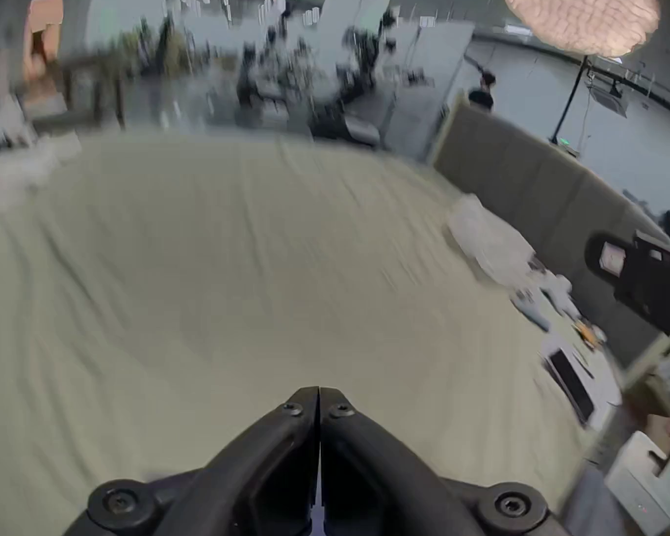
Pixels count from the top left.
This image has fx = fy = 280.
[request] What's the length of the vector from pixel (328,383) to pixel (291,437)? Measure in cm. Digits only.
[reply] 22.6
[request] Is pixel (291,437) nearer to the camera than pixel (119,218), or the other way round?
[reply] pixel (291,437)
[request] Can you tell me which is farther away, pixel (328,383) or pixel (458,259)?
[reply] pixel (458,259)
[request] From this vantage point, how far off is pixel (137,127)? Measure in cm. Digits only.
[reply] 229.0
[request] Need depth of pixel (168,468) from the camera. Measure in cm. Digits only.
[reply] 17.0
[request] is pixel (129,107) closer than 500 cm to the camera
Yes or no?
[reply] yes
